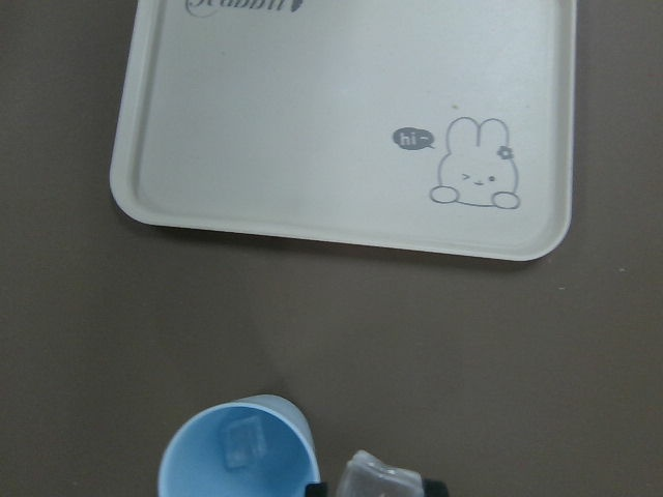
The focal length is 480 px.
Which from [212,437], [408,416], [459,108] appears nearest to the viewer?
[212,437]

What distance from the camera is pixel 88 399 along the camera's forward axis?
31.8 cm

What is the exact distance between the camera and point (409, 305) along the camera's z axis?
0.319 metres

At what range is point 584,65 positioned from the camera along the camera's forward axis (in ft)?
1.109

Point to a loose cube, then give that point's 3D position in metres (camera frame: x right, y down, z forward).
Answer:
(244, 443), at (-0.056, 0.125, 0.303)

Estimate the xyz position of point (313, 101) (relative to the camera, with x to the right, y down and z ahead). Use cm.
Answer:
(-1.4, -10.3, 34.0)

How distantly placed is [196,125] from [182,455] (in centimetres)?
21.6

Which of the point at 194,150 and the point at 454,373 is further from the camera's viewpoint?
the point at 194,150

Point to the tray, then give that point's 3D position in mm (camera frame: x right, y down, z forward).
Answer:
[342, 124], at (7, -86, 337)

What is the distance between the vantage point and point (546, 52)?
0.338m

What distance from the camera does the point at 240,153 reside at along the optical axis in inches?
13.25

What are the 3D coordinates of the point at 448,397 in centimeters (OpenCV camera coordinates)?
(7.5, 9.7, 31.0)

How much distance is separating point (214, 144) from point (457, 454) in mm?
263

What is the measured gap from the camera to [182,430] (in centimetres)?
23.2

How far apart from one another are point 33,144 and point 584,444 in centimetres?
42.7

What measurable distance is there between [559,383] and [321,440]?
0.158 metres

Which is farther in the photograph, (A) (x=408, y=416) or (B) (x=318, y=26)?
(B) (x=318, y=26)

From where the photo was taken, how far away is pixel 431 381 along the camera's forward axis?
1.023 ft

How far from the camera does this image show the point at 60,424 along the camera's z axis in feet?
1.036
